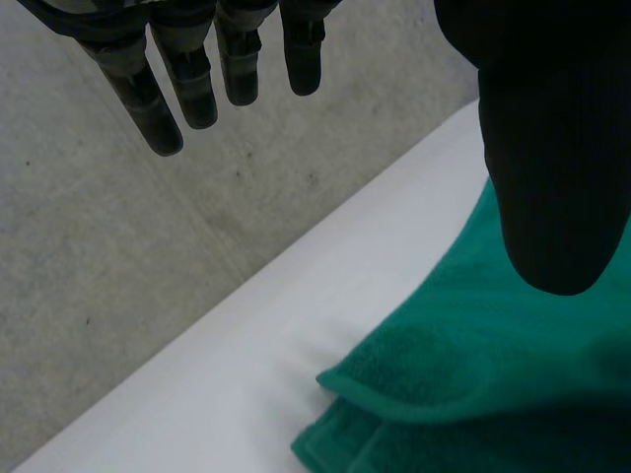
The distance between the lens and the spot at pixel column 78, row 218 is fifty-four centimetres.
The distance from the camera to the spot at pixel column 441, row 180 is sixty centimetres.
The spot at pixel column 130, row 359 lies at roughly fifty-seven centimetres from the camera.
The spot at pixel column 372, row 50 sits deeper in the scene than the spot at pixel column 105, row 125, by twenty-one centimetres.
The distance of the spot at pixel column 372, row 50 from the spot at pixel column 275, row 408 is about seventy centimetres.
